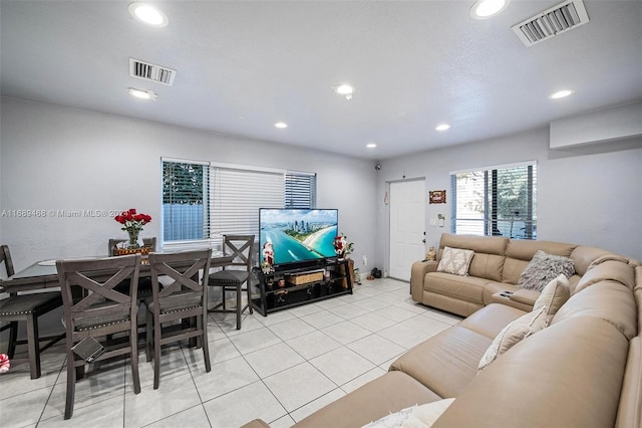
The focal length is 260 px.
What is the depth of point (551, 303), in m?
1.657
